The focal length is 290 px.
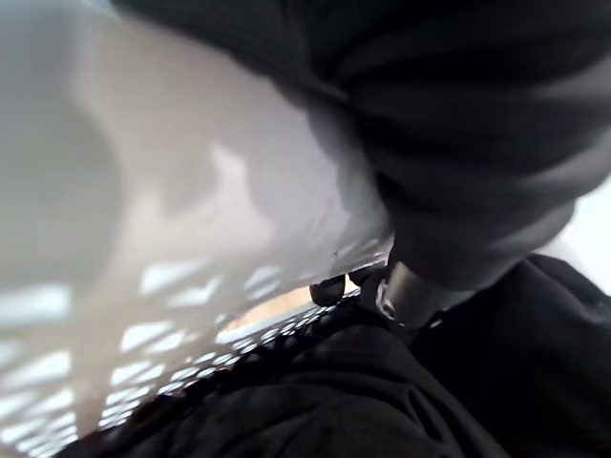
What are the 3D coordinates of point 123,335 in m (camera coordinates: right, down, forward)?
(-0.039, 0.020, 0.060)

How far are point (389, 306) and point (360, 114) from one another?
7.4 cm

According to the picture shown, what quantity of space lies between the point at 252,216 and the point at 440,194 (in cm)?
3.9

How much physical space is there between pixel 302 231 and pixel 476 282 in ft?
0.162

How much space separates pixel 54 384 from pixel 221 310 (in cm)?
3.6

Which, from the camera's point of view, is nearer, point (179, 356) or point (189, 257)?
point (189, 257)

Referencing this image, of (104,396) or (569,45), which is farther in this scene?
(104,396)

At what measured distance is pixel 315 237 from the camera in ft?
0.251

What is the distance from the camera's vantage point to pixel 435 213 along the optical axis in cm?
6.5

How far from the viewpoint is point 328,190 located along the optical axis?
72mm

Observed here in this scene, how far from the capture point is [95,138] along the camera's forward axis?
0.042 meters

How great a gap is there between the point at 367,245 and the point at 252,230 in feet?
0.169

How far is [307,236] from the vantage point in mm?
72

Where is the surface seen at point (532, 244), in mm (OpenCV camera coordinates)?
(51, 1, 66)

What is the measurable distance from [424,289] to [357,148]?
0.050 m

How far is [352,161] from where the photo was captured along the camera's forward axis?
0.233 ft

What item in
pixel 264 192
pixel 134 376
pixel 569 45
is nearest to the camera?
pixel 569 45

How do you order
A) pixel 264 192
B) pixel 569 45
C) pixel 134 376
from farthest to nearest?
pixel 134 376 > pixel 264 192 > pixel 569 45

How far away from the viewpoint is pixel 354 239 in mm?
92

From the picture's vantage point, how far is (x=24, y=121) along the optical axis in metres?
0.038

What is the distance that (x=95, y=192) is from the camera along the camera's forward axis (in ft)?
0.129

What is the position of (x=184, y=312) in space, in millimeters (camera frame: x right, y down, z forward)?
(-29, 16, 65)

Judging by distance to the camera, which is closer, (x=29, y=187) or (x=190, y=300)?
(x=29, y=187)
